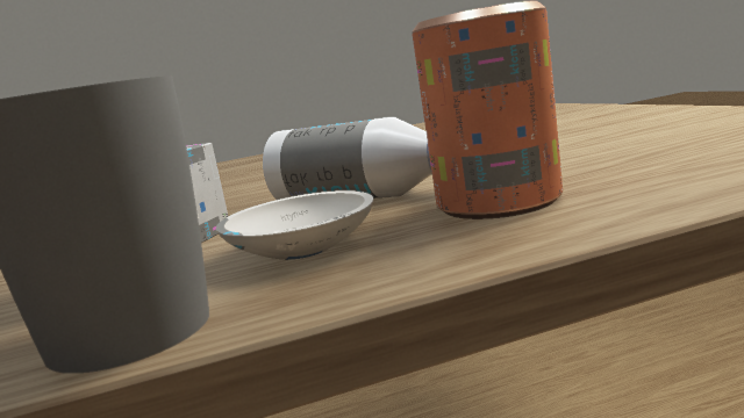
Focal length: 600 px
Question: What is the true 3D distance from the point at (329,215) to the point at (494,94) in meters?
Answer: 0.117 metres

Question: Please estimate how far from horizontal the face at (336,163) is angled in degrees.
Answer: 81°

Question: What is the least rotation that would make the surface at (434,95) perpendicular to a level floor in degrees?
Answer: 0°

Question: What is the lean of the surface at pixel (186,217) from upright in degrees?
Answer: 4°

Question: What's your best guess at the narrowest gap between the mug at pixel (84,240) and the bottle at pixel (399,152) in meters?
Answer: 0.124 metres

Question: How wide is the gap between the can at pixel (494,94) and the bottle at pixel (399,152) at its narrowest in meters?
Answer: 0.005 metres

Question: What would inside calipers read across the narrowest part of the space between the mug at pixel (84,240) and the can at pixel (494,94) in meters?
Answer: 0.137 metres

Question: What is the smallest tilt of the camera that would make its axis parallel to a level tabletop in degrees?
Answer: 13°

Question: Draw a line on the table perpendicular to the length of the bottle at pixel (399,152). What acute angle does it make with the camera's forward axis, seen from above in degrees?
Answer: 24°

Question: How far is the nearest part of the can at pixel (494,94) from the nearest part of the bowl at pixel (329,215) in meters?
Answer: 0.041 metres

